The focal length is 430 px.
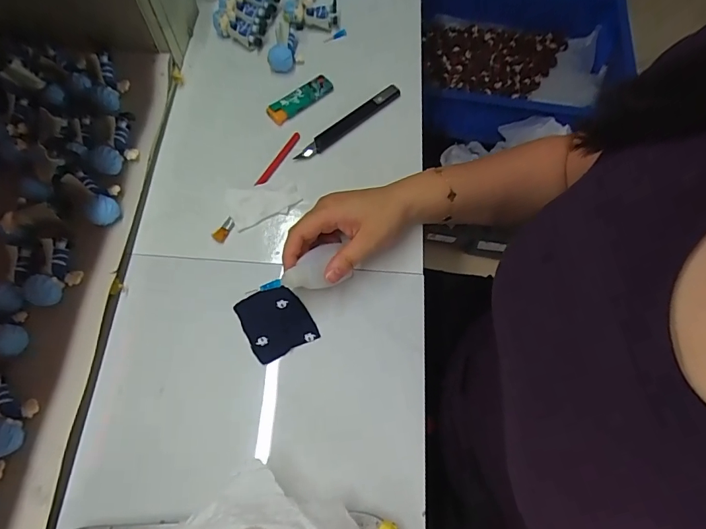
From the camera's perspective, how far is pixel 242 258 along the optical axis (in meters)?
0.406

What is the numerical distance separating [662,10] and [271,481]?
4.876 ft

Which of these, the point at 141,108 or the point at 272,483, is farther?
the point at 141,108

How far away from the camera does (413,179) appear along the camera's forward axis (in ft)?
1.325

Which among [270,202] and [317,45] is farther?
[317,45]

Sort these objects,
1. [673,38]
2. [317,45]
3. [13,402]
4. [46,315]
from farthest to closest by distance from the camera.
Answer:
[673,38] → [317,45] → [46,315] → [13,402]

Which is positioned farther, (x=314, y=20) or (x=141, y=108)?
(x=314, y=20)

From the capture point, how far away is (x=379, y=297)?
397 mm

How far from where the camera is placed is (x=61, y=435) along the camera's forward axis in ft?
1.100

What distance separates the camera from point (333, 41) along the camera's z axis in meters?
0.515

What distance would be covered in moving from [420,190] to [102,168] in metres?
0.290

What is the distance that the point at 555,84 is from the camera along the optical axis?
39.46 inches

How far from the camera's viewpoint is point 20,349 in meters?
0.341

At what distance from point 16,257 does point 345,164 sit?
32.5 cm

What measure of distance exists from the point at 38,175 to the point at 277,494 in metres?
0.347

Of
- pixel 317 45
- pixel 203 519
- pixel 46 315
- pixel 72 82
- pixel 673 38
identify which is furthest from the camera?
pixel 673 38

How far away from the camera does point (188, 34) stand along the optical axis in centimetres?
50.6

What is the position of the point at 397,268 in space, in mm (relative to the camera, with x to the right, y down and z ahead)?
(42, 3, 406)

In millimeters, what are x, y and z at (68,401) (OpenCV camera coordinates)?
(-231, 111, 349)

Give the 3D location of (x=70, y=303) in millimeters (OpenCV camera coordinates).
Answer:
(-240, 33, 367)

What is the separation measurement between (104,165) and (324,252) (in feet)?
0.716

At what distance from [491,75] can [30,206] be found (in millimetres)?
981

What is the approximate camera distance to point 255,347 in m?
0.371
